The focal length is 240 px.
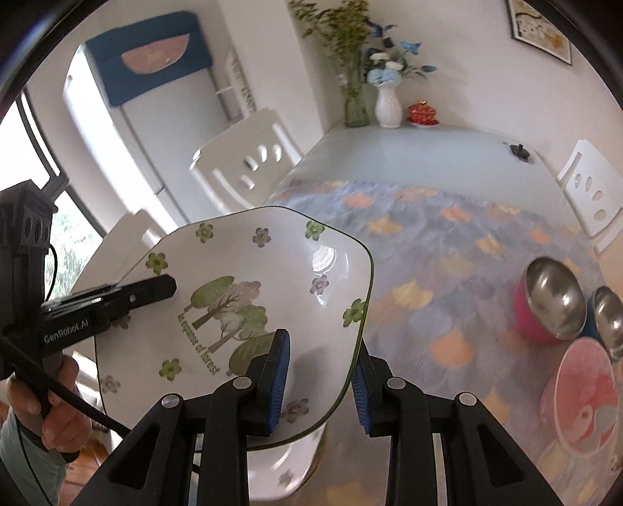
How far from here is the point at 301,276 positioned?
16.2 cm

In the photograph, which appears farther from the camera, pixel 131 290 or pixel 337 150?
pixel 337 150

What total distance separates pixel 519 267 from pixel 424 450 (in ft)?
1.261

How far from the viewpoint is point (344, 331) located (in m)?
0.119

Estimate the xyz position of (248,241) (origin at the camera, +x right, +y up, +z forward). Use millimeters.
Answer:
(-52, 29, 189)

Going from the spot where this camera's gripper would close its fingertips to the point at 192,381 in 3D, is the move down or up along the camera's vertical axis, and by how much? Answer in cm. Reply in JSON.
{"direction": "down", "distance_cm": 3.5}

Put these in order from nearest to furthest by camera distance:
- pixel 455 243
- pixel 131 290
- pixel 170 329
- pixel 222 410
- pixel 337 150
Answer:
pixel 222 410, pixel 131 290, pixel 170 329, pixel 455 243, pixel 337 150

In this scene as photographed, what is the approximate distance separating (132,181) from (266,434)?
1.115 metres

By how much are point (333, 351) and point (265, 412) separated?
56 mm

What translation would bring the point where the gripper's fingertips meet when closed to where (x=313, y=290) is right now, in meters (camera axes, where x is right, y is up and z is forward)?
(-0.001, 0.028, 0.023)

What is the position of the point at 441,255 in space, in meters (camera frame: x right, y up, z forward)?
(0.195, 0.033, 0.328)

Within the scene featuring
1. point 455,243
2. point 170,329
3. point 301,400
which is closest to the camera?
point 301,400

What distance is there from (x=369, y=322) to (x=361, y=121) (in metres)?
0.750

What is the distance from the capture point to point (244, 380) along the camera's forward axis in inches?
3.06

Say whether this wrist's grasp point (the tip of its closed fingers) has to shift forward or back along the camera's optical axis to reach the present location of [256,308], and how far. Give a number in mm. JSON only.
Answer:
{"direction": "forward", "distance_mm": 29}

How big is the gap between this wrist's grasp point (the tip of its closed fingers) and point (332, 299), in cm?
2.8

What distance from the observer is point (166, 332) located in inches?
5.96

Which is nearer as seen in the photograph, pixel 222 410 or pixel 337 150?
pixel 222 410

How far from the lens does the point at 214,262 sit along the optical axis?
18.4cm

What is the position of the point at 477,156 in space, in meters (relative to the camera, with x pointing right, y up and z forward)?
(0.457, 0.337, 0.492)

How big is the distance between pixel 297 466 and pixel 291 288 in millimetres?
174

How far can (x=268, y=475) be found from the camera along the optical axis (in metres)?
0.176

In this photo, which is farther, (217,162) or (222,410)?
(217,162)

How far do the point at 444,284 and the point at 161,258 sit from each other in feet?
1.099

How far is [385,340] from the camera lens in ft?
0.897

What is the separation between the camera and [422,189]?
0.434m

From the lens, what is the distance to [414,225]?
0.378 m
